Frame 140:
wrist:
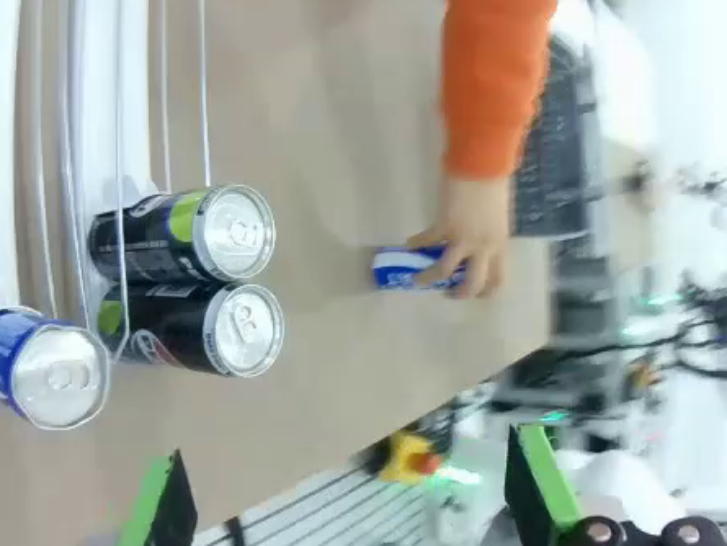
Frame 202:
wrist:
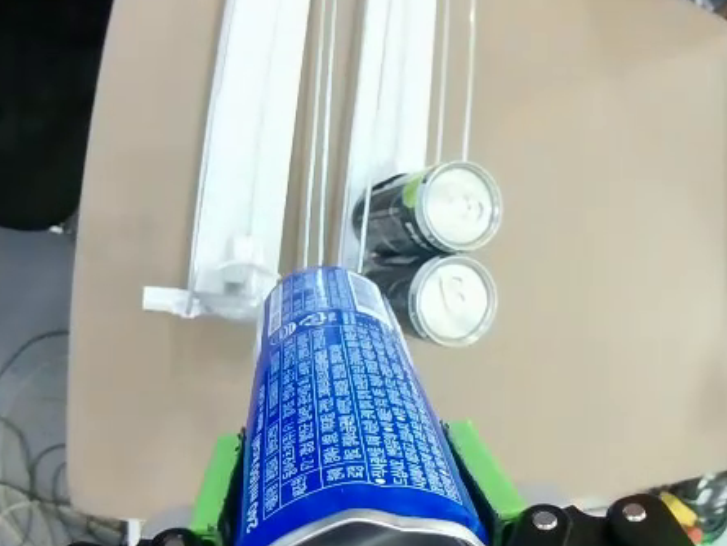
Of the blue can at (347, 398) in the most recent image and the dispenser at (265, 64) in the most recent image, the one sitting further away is the dispenser.
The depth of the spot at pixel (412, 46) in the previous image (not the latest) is 770 millimeters.
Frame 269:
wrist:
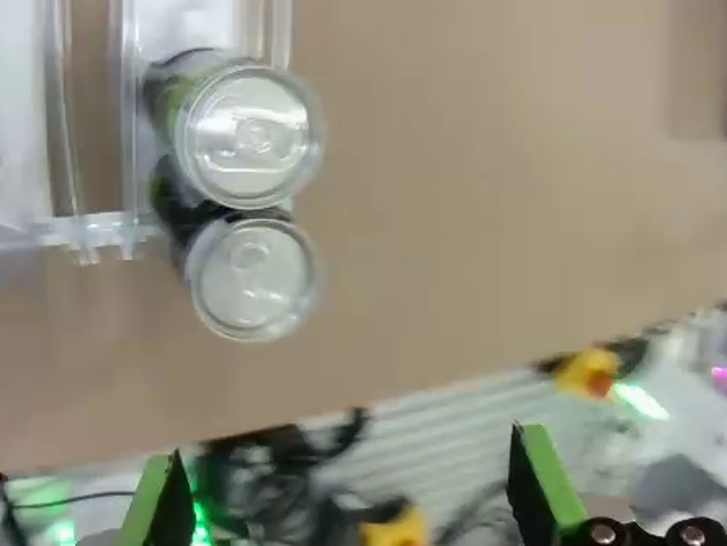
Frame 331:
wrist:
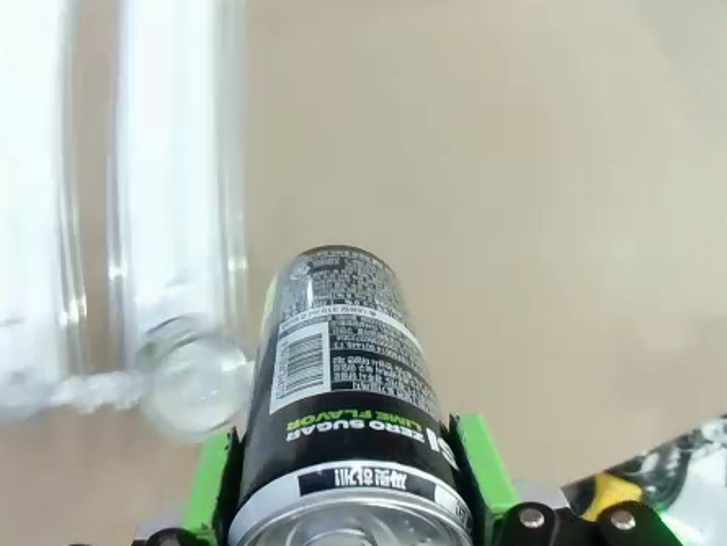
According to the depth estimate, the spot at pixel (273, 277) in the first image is 558 millimeters from the camera.
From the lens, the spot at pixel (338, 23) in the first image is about 642 millimeters away.
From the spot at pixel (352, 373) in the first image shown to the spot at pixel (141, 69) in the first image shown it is 392 millimeters.
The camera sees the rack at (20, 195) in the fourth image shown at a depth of 366 millimeters.
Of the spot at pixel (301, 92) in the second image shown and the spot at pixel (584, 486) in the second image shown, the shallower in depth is the spot at pixel (301, 92) in the second image shown.
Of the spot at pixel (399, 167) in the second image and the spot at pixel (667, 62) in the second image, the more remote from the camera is the spot at pixel (667, 62) in the second image.
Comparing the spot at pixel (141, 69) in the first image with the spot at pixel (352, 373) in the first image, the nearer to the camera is the spot at pixel (141, 69) in the first image.
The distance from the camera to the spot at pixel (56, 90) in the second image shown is 833 millimeters.
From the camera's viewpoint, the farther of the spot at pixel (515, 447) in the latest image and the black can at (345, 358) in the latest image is the spot at pixel (515, 447) in the latest image.
